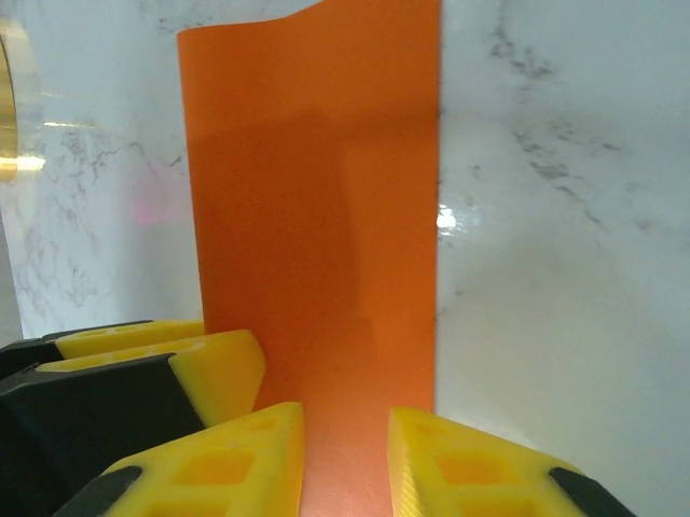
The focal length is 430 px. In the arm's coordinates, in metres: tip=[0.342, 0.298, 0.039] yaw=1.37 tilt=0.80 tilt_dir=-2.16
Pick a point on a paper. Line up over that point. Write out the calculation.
Paper: at (313, 194)
Where the gripper would land: (415, 387)
Error right in the picture ≈ -0.036 m
Error up in the picture ≈ 0.050 m
Picture right, in the arm's axes = (cos(yaw), sin(yaw)) = (cos(1.37), sin(1.37)) = (0.199, 0.980)
Picture up, in the arm's axes = (-sin(yaw), cos(yaw)) = (-0.980, 0.199)
Move = error right × picture right + error up × picture up = -0.036 × (0.199, 0.980) + 0.050 × (-0.980, 0.199) = (-0.056, -0.025) m
Goal = tip + move = (0.342, 0.298) + (-0.056, -0.025) = (0.286, 0.273) m
Length of the move = √((-0.056)² + (-0.025)²) = 0.061 m
Lined up already (within 0.02 m)? 0.061 ≥ 0.02, so no
